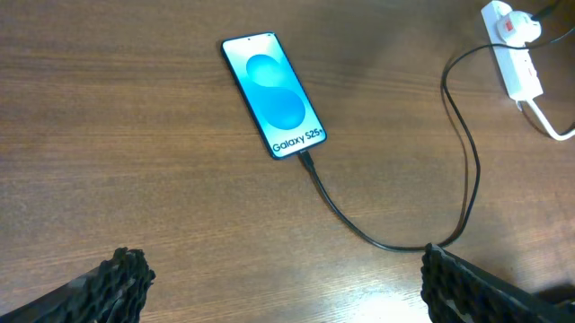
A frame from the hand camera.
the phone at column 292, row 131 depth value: 334 mm
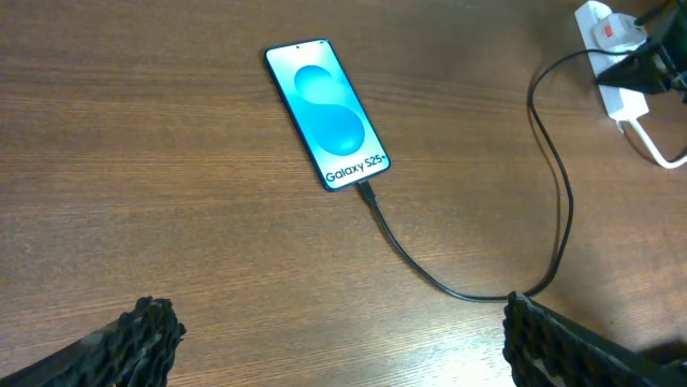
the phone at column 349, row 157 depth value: 334 mm
